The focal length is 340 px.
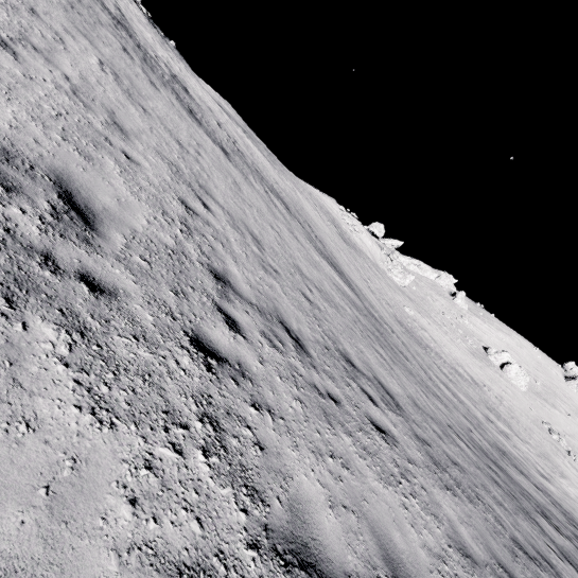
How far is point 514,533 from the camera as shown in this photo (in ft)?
27.2

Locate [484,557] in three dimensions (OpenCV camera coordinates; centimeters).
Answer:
(333, 456, 572)

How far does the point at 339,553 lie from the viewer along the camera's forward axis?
3.21 m

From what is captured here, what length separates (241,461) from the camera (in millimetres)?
3119

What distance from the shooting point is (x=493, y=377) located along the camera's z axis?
4519 cm

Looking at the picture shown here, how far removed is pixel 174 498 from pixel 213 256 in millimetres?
4544

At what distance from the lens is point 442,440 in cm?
996

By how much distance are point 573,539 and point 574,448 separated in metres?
39.1

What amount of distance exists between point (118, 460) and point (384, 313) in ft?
84.5

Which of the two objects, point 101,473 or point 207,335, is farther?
point 207,335

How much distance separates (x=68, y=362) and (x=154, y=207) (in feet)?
12.8

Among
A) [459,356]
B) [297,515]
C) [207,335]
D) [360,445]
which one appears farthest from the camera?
[459,356]

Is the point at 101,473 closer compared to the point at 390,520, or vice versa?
the point at 101,473

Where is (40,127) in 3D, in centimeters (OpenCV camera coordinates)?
(-341, -223, 476)

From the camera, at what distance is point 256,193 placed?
48.7ft

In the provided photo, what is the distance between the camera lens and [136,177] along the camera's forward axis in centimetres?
613

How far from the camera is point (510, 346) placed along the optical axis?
209ft

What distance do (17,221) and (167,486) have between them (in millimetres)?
2723

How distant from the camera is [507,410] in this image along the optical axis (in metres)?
37.6

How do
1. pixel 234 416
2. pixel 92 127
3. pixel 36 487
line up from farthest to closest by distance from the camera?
pixel 92 127
pixel 234 416
pixel 36 487

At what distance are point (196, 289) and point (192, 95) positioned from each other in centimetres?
1914

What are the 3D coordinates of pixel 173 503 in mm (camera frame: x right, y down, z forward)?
(-787, 1466, 2367)

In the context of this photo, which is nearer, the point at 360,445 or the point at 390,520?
the point at 390,520
